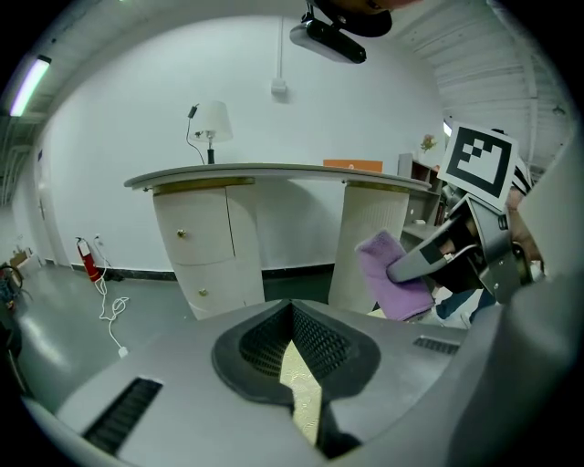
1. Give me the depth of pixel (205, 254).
0.384 m.
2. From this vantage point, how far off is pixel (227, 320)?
0.069 m.
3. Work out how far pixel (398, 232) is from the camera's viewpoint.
0.481 m.
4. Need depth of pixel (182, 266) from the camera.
0.384 m.
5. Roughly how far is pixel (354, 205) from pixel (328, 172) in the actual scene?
0.239 m.
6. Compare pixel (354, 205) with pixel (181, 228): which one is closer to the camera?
Pixel (181, 228).
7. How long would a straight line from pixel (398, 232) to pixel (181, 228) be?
0.767 m.
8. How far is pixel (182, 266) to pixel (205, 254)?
0.104 m.
